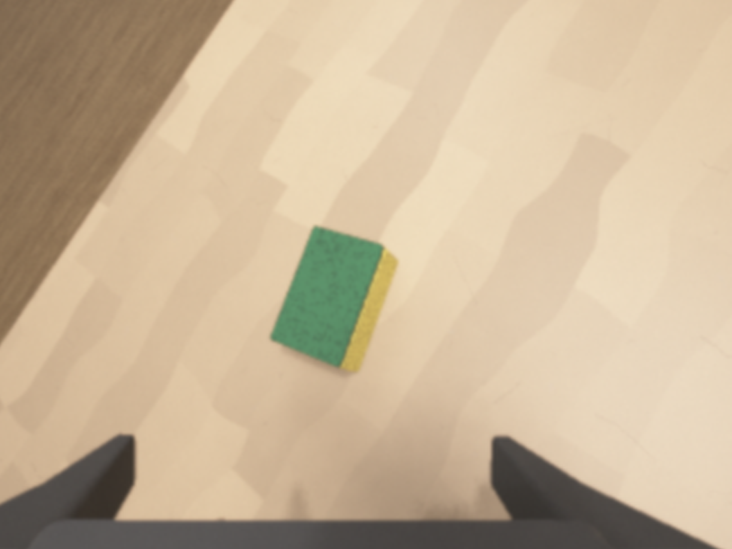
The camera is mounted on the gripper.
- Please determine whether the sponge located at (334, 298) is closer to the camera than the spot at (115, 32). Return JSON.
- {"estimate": true}
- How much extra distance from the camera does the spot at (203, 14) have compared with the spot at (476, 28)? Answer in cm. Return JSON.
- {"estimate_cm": 141.4}
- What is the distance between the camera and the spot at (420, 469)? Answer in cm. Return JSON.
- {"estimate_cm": 38.4}
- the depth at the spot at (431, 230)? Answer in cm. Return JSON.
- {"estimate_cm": 42.1}
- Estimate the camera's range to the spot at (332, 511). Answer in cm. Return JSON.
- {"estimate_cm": 39.5}
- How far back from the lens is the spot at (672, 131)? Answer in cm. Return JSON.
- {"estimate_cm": 38.4}
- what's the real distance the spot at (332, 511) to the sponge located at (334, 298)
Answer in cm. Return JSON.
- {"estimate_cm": 14.2}
